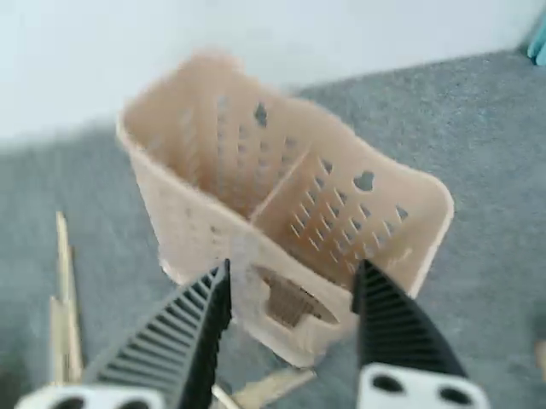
Question: Please tell me the depth of the spot at 27,142 as seen from the camera. (Unit: inches)
Answer: About 14.6 inches

Question: I'd like the distance from the camera to the spot at 485,328. (Unit: inches)
Answer: About 12.0 inches

Question: Please report the distance between the lens and the spot at 139,209. (Unit: inches)
Answer: About 13.6 inches

Question: The spot at 517,379 is how far from the camera? (Unit: inches)
Answer: About 11.6 inches

Question: Please tell me the depth of the spot at 483,346 as seen from the camera. (Unit: inches)
Answer: About 11.8 inches

Question: So how far away from us is the spot at 190,373 in this picture? (Unit: inches)
Answer: About 3.2 inches

